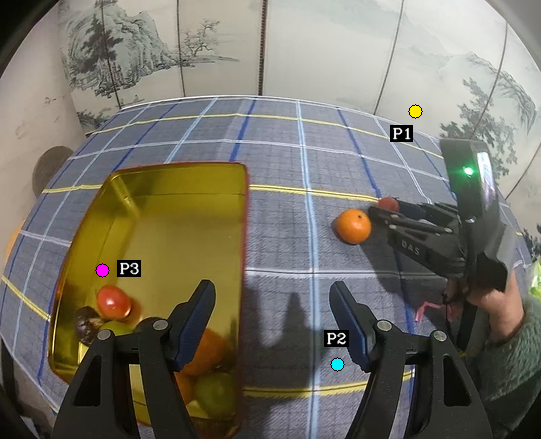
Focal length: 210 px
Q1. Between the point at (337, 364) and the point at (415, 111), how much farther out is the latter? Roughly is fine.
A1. 477 mm

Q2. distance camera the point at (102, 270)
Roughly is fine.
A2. 169 mm

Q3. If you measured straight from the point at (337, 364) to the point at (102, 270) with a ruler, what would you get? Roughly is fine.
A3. 252 mm

